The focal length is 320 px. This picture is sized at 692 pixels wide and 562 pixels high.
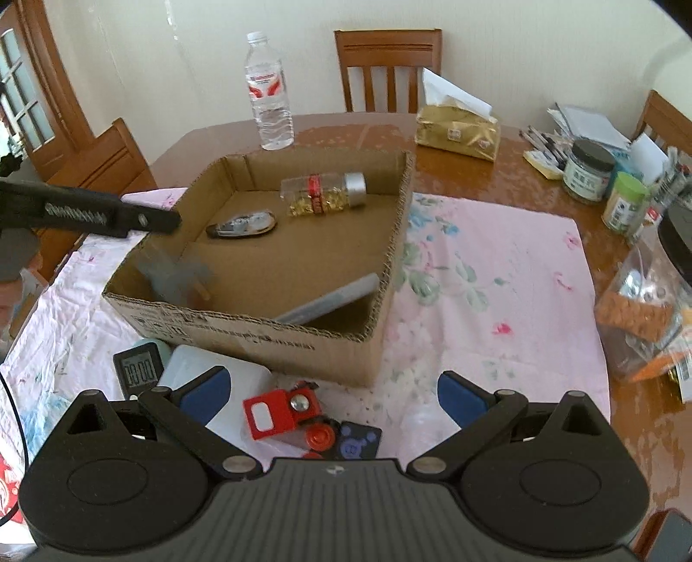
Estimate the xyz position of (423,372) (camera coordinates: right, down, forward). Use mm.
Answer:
(69, 59, 242)

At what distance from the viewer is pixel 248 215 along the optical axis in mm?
360

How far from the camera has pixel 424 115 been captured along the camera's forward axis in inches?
17.02

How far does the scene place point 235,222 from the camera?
0.35 m

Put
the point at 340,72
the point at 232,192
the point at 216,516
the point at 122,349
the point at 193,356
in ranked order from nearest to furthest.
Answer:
the point at 216,516, the point at 193,356, the point at 122,349, the point at 232,192, the point at 340,72

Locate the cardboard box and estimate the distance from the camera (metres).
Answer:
[392, 242], 0.228 metres

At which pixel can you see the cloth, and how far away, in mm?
(497,276), 289 mm

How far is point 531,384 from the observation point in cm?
21.9

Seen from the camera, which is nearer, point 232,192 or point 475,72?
point 232,192

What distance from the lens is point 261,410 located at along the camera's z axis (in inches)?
7.45

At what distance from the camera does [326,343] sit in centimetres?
19.0

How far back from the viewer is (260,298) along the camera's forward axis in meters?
0.29

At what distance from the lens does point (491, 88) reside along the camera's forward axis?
36.26 inches

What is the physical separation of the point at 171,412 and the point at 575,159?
495 millimetres

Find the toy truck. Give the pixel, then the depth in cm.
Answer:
(283, 413), 18.9 cm

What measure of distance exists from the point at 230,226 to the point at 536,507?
37.2 cm

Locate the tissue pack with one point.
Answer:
(459, 132)

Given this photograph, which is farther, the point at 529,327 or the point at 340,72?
the point at 340,72

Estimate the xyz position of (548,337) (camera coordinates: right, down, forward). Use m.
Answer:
(0.190, 0.036, 0.240)

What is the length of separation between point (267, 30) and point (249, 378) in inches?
52.07

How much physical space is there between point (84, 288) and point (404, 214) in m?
0.44
